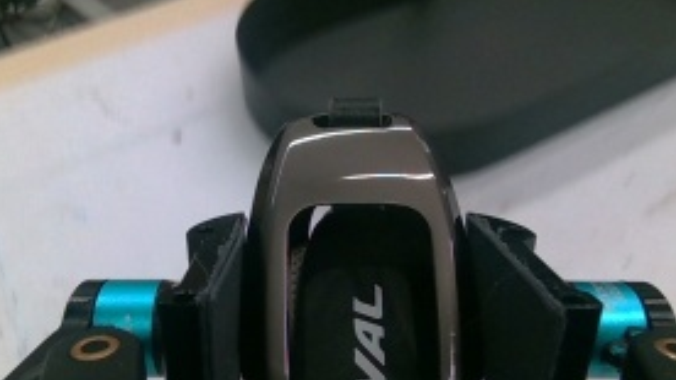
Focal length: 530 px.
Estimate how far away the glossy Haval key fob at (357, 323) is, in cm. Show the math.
Real size ≈ 3.7 cm
Opposite edges: (246, 323), (459, 323)
Size in the image = 459 - 246 = 213 px
Distance = focal length * real size / size in the image = 530 * 3.7 / 213 = 9.2 cm
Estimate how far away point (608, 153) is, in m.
0.24
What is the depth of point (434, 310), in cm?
9.3
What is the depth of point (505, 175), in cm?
23.1
